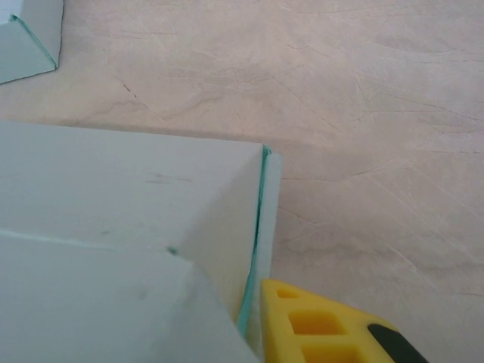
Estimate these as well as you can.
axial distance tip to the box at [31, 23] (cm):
15.9
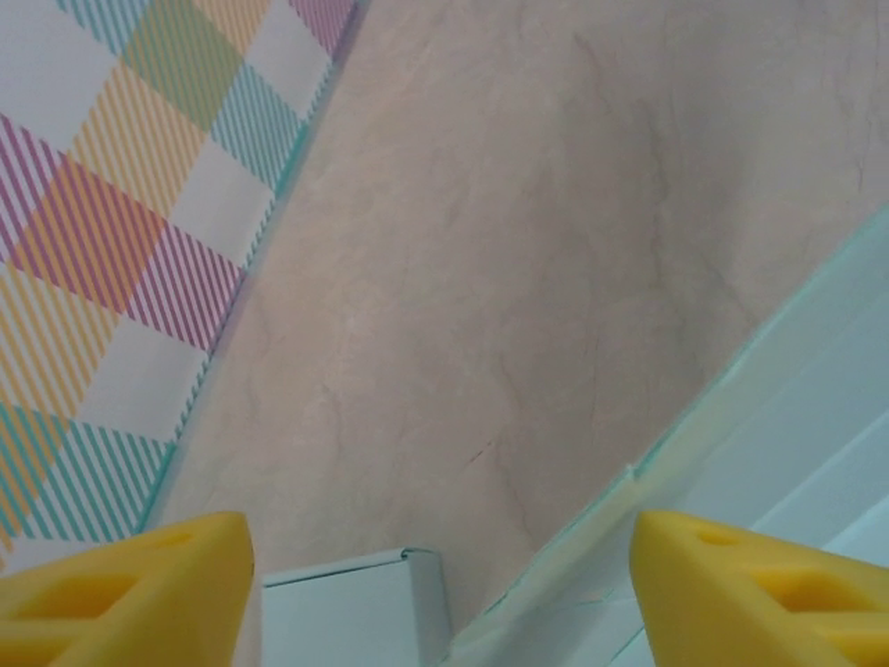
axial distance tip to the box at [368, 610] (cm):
13.3
